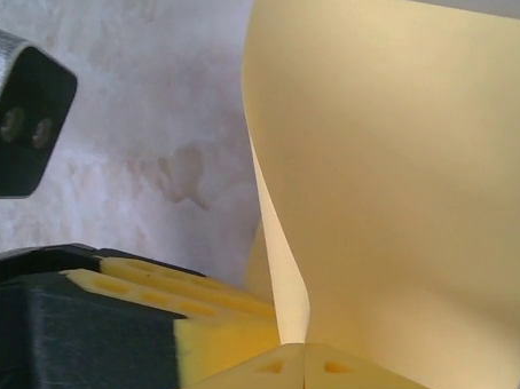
Say the depth of the yellow paper at (442, 147). Report lengths in m. Round it. Format: JSON
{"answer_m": 0.11}
The yellow paper at (442, 147) — how much sideways and how much up or down to line up in m? Round it. Format: JSON Use signs: + is right and down.
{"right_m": 0.03, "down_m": -0.04}
